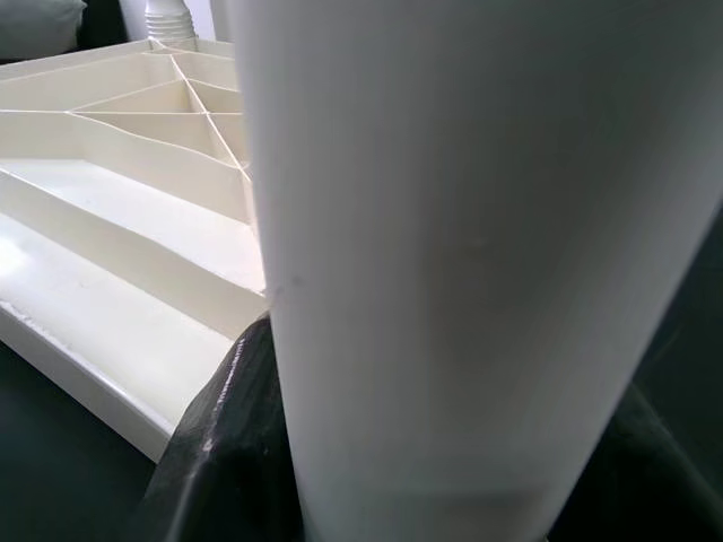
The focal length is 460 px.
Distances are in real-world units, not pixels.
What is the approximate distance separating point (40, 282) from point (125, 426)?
114 millimetres

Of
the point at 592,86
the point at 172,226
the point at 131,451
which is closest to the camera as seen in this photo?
the point at 592,86

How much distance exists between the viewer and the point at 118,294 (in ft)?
0.702

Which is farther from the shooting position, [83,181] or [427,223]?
[83,181]

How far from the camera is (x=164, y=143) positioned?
0.259 metres

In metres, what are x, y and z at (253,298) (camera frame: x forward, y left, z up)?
(0.172, 0.041, -0.012)

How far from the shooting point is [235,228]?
253 millimetres

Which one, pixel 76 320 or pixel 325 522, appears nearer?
pixel 325 522

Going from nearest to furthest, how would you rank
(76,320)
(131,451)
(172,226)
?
(131,451) < (76,320) < (172,226)

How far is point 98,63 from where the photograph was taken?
0.367 metres

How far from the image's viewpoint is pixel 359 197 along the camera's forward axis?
47 mm

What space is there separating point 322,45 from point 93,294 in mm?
214

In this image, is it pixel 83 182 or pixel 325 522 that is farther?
pixel 83 182

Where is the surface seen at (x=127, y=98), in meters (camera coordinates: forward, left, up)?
(0.314, 0.163, 0.119)

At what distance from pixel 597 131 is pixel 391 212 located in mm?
21

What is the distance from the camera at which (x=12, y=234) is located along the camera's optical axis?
0.252 meters

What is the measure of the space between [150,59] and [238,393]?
420 mm

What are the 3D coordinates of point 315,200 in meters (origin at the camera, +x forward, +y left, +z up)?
(0.049, 0.005, 0.007)

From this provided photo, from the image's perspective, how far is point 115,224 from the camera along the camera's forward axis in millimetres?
203

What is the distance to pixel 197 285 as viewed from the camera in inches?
7.37

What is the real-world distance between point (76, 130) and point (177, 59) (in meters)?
0.133

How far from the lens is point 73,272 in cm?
22.6
